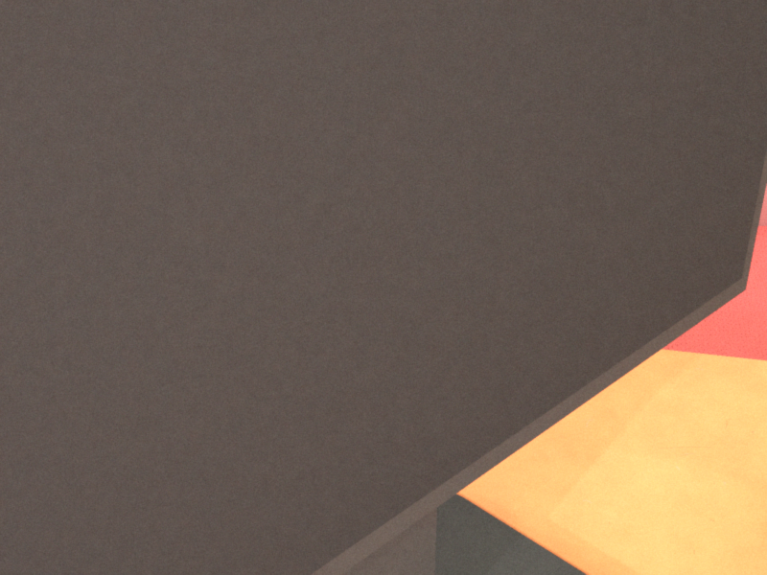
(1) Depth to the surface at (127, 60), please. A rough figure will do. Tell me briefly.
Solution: The camera is 25 cm from the surface at (127, 60).
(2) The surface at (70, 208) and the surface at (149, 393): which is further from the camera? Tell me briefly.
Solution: Farther: the surface at (149, 393)
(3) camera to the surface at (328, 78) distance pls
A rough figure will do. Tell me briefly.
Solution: Maybe 30 cm.
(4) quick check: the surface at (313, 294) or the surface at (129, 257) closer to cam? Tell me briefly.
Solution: Pretty sure it's the surface at (129, 257).
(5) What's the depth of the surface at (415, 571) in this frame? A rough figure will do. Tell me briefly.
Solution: Estimated at 45 cm.
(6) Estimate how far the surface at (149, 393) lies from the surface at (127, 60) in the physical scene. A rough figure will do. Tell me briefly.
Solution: Somewhere around 9 cm.
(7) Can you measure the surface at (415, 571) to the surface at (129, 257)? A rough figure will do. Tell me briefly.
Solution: Roughly 23 cm.
